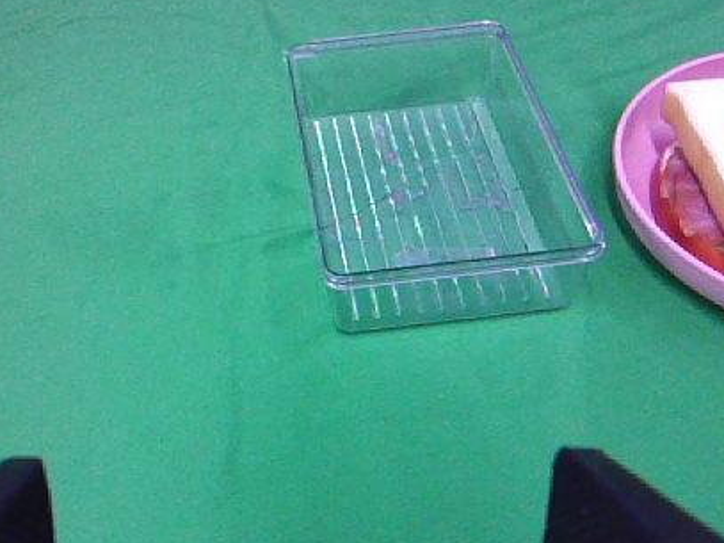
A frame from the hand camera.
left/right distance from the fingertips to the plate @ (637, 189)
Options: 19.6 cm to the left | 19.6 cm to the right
19.6 cm to the right
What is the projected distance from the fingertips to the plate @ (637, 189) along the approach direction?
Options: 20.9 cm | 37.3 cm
37.3 cm
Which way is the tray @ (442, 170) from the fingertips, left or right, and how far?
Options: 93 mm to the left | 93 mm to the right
93 mm to the right
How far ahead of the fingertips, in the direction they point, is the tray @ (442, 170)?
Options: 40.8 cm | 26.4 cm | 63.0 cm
40.8 cm
